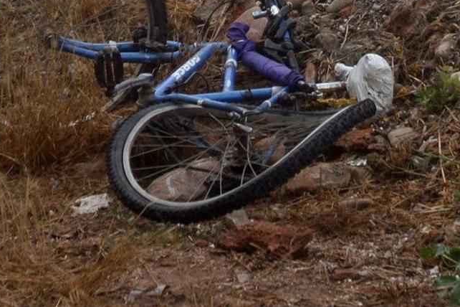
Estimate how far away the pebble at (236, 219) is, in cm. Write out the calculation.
Endpoints: (226, 224), (247, 214)
Actual span ≈ 7.2 cm
Span in the image = sqrt((247 - 226)^2 + (224 - 214)^2) = 23 px
Focal length ≈ 1080 px
Distance = focal length * actual span / span in the image = 1080 * 7.2 / 23 = 338.1 cm
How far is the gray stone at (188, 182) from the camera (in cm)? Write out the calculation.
Endpoints: (149, 193), (219, 162)
Actual span ≈ 25.1 cm
Span in the image = sqrt((219 - 149)^2 + (193 - 162)^2) = 77 px
Distance = focal length * actual span / span in the image = 1080 * 25.1 / 77 = 352.1 cm
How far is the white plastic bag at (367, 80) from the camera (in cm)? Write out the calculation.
Endpoints: (377, 54), (378, 114)
Actual span ≈ 21.1 cm
Span in the image = sqrt((378 - 377)^2 + (114 - 54)^2) = 60 px
Distance = focal length * actual span / span in the image = 1080 * 21.1 / 60 = 379.8 cm
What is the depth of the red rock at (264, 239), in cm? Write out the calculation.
Endpoints: (224, 232), (307, 245)
Actual span ≈ 23.4 cm
Span in the image = sqrt((307 - 224)^2 + (245 - 232)^2) = 84 px
Distance = focal length * actual span / span in the image = 1080 * 23.4 / 84 = 300.9 cm
